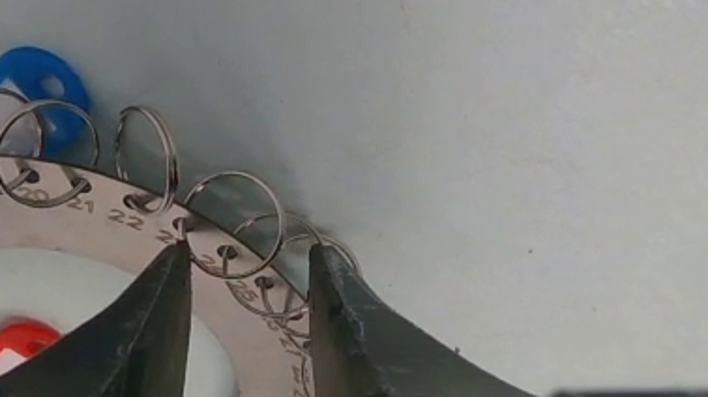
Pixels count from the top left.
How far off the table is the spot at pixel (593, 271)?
0 cm
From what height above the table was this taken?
12 cm
